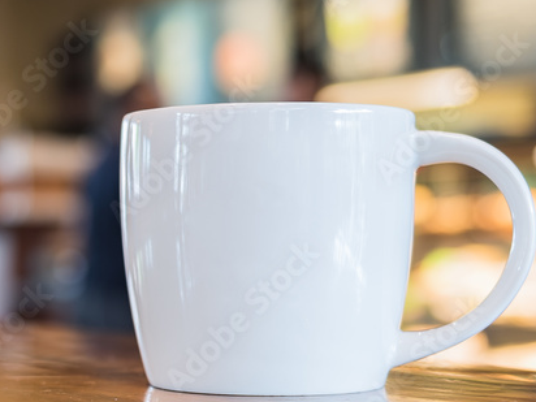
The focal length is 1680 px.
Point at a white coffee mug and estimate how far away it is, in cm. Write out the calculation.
Pixel: (289, 245)
Opposite edges: (125, 256), (535, 225)
Span in the image = √((535 - 125)² + (256 - 225)²) = 411 px
True span ≈ 12.0 cm
Depth = focal length × true span / span in the image = 1680 × 12.0 / 411 = 49.1 cm
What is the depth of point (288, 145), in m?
0.486
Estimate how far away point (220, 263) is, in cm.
49.1
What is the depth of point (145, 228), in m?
0.507
